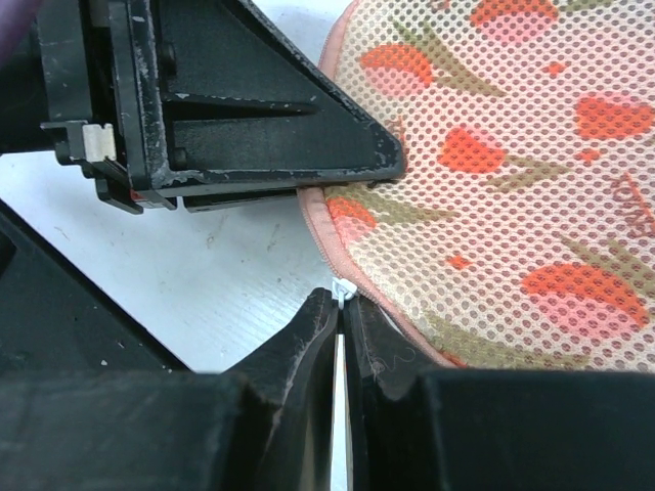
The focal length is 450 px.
What's the distance to pixel column 265, row 206 from the camera position?
Answer:
22.3cm.
Guess how far pixel column 408, row 319 is from the lens.
Answer:
12.1cm.
Is pixel column 249, row 331 further away from the camera than pixel column 26, row 349?
Answer:
No.
Which would the camera see as farther away: pixel column 447, row 322 or pixel column 83, row 203?
Answer:
Pixel column 83, row 203.
please estimate depth for pixel column 498, row 175
Answer:
13.4cm.
Q: distance between pixel column 447, row 322 and pixel column 498, row 175?
Answer:
4.9cm.
Estimate how far pixel column 83, row 203 lies from pixel column 265, row 206 in the physical scene.
Answer:
13.0cm.
How far are pixel column 408, row 319 and pixel column 249, row 331 from each other?
Answer:
11.1cm.
